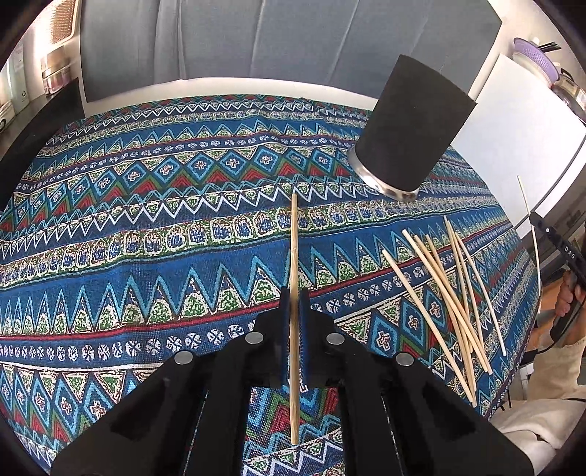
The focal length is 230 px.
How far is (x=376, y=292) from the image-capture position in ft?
0.58

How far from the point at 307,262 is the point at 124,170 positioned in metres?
0.21

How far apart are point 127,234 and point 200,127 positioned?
17.7 centimetres

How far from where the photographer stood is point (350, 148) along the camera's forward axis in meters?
0.30

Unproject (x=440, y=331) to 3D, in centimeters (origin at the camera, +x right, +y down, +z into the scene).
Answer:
(14.2, 8.8, 16.8)

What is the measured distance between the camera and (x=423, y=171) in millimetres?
238

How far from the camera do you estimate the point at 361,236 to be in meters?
0.21

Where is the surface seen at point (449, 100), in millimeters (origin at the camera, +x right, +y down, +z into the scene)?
(157, -138, 152)

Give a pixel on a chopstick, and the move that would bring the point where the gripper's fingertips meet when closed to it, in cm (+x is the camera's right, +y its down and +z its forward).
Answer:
[293,234], offset (0.2, -3.8, 4.1)

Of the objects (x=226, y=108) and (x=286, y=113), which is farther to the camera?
(x=286, y=113)

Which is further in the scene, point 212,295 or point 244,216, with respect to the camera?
point 244,216

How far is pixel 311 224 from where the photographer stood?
7.96 inches

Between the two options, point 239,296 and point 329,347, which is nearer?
point 329,347

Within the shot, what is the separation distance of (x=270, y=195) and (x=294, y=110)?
218mm

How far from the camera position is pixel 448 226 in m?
0.26

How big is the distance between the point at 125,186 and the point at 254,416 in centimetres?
22.4

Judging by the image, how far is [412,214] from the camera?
252 millimetres

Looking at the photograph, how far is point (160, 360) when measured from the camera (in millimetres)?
110
